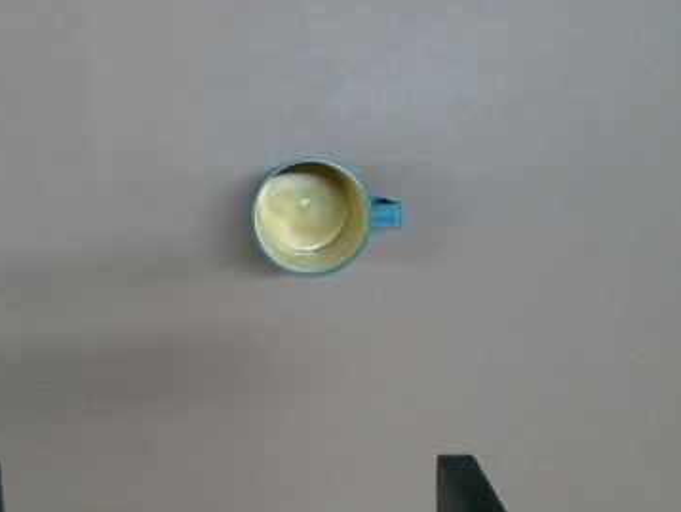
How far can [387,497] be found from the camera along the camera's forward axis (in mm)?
640

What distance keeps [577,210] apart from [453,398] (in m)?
0.19

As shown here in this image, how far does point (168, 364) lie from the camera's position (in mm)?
604

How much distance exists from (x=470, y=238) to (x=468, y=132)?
87mm

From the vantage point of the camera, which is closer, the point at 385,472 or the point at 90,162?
the point at 90,162

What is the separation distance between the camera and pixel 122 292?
0.59 metres

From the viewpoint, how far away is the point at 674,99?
24.30 inches

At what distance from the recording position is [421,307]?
2.034ft

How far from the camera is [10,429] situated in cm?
59.8

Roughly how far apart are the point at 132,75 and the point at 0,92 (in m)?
0.11

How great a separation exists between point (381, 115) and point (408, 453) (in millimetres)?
282

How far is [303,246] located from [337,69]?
0.476ft

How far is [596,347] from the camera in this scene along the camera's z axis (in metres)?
0.64

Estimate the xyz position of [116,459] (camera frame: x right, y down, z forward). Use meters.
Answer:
(-0.187, 0.169, 0.611)

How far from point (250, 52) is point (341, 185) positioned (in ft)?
0.42

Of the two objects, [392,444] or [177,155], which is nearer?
[177,155]

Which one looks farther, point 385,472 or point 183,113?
point 385,472

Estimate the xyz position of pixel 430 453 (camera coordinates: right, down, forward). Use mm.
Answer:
(74, 164, 639)

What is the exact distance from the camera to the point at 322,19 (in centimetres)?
57.8

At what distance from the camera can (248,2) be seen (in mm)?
569

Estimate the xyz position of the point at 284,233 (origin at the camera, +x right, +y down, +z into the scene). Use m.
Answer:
(-0.046, -0.019, 0.596)
